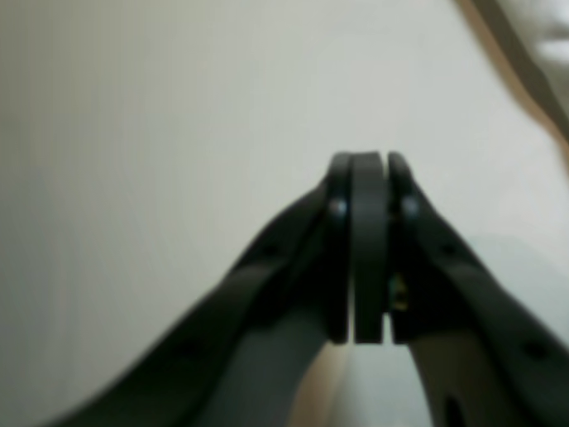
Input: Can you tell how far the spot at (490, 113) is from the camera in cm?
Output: 15.9
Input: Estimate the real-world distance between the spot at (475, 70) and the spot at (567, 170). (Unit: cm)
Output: 5.3
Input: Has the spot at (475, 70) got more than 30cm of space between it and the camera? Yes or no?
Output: no
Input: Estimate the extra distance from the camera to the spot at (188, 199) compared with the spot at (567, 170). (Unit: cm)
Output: 8.9
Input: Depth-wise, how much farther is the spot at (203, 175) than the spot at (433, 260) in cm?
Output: 14.9
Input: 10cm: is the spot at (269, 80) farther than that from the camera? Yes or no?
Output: yes
